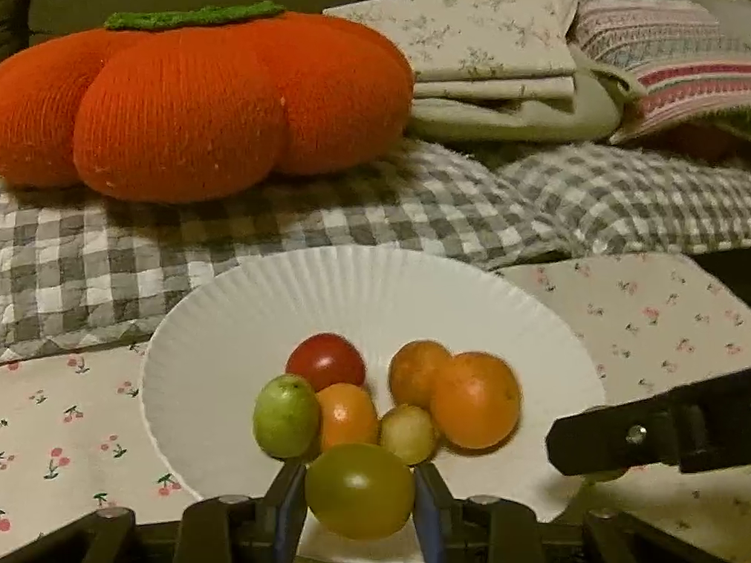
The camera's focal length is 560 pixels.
From the camera's view, to reach the small orange @ (477, 390), which way must the large orange pumpkin cushion @ (171, 108) travel horizontally?
=> Right.
Looking through the camera, how would the large orange pumpkin cushion @ (171, 108) have to move, left/right, up/down and forward/back, to end up at the white ribbed plate @ (229, 336)?
=> 3.8 cm right, then 12.6 cm down, then 0.2 cm forward.
Compared with 9 cm, is the small orange @ (477, 390) wider? (Y/N)
=> N.
For moving the small orange @ (477, 390) to the large orange pumpkin cushion @ (171, 108), state the direction in the image: up or down.
=> Up.
